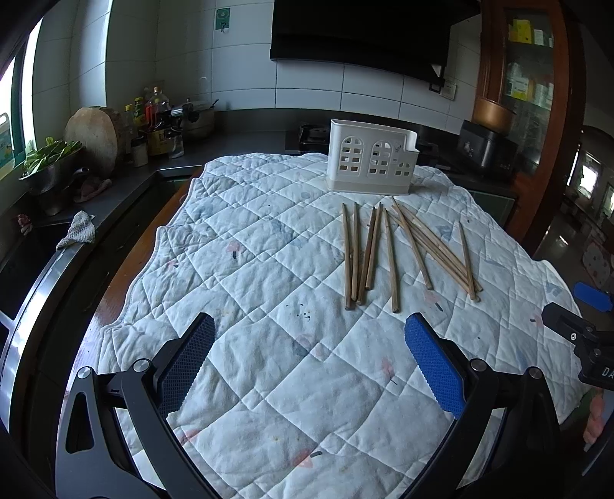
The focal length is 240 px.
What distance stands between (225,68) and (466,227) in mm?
1199

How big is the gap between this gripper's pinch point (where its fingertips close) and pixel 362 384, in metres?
0.11

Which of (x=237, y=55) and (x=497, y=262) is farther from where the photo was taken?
(x=237, y=55)

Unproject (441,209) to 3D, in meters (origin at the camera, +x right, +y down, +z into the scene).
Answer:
(0.294, -0.088, 0.465)

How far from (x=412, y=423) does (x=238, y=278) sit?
0.25m

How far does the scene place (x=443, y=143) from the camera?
1.14 meters

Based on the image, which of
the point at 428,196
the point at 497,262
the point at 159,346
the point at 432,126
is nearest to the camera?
the point at 159,346

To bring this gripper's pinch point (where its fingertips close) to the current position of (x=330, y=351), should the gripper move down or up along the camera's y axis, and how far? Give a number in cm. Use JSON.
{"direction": "down", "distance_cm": 6.3}

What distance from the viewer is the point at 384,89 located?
38.61 inches

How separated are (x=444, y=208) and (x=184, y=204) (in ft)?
1.83

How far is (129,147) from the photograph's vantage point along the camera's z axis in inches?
25.56

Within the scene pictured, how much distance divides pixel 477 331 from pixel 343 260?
203 millimetres

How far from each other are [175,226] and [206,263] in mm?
113

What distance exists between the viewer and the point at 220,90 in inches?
36.47

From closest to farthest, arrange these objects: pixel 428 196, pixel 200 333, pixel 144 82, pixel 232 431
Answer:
pixel 200 333
pixel 232 431
pixel 428 196
pixel 144 82

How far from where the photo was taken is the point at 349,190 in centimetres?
48.2

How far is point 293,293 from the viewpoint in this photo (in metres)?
0.27

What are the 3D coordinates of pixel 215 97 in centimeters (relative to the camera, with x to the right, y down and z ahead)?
(-47.6, -75.9, 94.4)

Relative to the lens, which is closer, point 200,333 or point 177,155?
point 200,333

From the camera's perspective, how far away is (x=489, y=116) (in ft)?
2.36

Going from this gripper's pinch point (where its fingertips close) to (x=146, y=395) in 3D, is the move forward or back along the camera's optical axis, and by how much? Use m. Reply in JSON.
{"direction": "back", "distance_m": 0.083}

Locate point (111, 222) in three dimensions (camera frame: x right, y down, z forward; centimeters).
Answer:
(-49.5, -6.5, 43.4)

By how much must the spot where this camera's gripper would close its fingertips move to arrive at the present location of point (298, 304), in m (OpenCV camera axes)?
(-0.012, 0.026, 0.121)

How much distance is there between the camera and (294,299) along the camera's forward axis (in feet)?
0.84

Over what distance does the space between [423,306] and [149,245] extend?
41.4 centimetres

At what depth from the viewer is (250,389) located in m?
0.17

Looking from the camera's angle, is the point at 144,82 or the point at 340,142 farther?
the point at 144,82
